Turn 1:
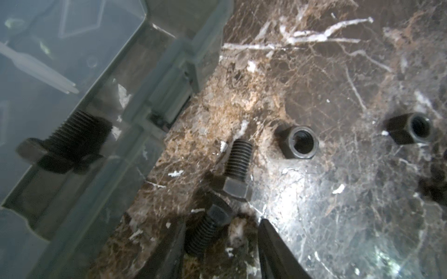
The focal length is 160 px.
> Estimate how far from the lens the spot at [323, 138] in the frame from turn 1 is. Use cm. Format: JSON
{"estimate_cm": 11.6}
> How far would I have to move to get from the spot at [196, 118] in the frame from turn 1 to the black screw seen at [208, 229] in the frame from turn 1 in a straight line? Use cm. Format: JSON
{"estimate_cm": 6.6}
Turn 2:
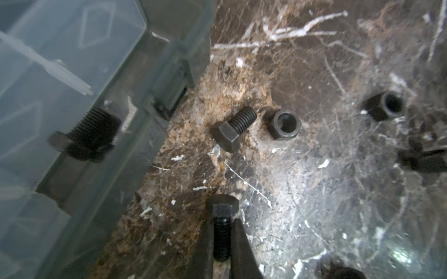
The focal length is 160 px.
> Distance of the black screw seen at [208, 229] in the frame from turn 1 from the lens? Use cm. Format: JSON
{"estimate_cm": 8.8}
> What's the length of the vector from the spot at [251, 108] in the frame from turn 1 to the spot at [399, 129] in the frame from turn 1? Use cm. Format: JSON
{"estimate_cm": 10.8}
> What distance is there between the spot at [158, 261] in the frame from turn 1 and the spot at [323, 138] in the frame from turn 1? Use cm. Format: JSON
{"estimate_cm": 12.3}
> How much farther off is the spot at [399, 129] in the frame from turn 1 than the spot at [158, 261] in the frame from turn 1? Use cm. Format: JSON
{"estimate_cm": 4.9}
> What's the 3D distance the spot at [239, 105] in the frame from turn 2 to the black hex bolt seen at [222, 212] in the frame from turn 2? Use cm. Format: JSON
{"estimate_cm": 7.9}
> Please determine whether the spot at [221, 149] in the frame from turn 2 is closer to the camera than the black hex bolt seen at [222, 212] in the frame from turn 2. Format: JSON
{"estimate": false}
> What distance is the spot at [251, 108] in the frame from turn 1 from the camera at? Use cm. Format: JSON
{"estimate_cm": 11.5}
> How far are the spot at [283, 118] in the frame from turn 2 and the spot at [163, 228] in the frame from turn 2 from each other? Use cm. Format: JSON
{"estimate_cm": 11.6}
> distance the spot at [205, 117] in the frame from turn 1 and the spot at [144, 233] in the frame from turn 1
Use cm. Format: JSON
{"estimate_cm": 7.9}
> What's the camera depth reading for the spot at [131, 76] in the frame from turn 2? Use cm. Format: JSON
{"estimate_cm": 12.9}
